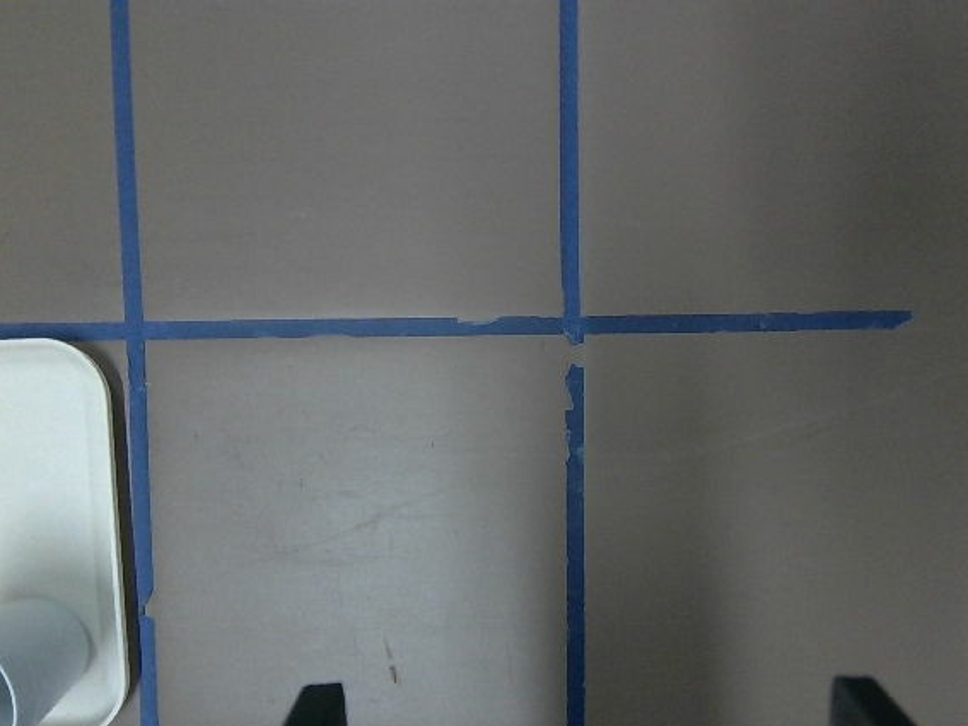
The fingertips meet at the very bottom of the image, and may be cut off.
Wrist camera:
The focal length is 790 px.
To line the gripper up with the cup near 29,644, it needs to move 10.2 in left.
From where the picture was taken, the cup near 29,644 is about 15.4 in away.
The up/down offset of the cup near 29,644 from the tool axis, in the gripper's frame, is 3.2 in down.
